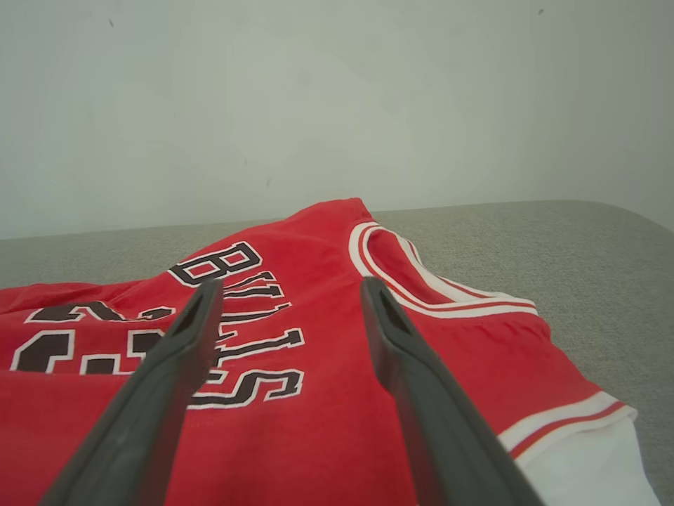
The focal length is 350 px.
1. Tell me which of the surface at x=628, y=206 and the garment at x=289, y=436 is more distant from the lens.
the surface at x=628, y=206
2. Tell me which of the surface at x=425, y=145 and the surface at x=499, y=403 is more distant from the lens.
the surface at x=425, y=145
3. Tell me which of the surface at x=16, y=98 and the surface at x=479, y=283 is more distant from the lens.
the surface at x=16, y=98
